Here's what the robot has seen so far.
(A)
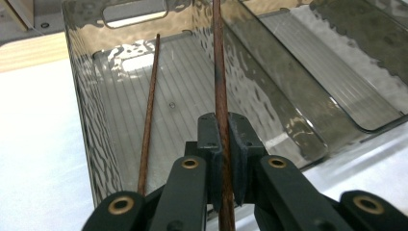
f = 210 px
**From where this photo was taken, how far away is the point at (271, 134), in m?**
Approximately 0.205 m

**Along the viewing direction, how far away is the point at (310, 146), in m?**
Approximately 0.159 m

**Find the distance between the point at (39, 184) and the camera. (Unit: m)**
Approximately 0.194 m

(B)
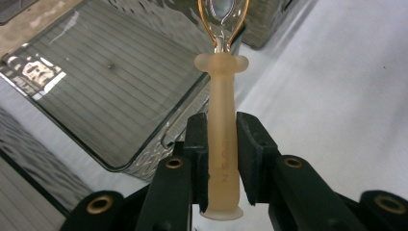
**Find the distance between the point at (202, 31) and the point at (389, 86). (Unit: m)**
Approximately 0.214 m

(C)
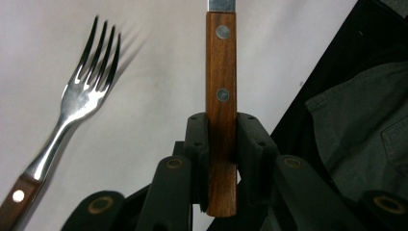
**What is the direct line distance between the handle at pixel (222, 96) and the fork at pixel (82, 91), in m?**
Approximately 0.099 m

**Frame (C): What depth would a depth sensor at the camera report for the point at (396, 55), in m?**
Approximately 0.240 m

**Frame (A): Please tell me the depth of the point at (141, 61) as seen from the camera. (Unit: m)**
Approximately 0.285 m

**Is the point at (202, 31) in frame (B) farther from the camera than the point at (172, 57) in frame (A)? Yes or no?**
No

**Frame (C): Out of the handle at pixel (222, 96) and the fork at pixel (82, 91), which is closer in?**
The handle

